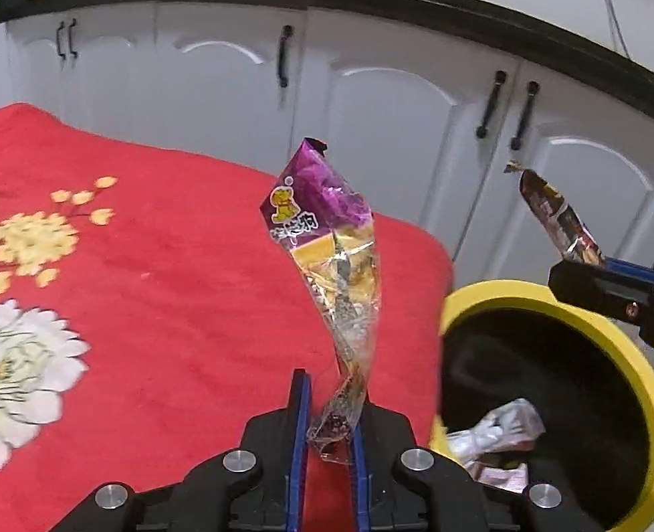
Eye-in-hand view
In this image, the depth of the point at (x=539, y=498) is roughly 2.4 in.
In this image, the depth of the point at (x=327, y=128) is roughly 30.7 in.
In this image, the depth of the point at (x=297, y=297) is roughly 9.7 in.
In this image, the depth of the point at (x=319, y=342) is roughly 8.8 in.
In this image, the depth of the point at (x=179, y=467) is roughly 6.1 in.
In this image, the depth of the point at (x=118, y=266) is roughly 9.6 in.
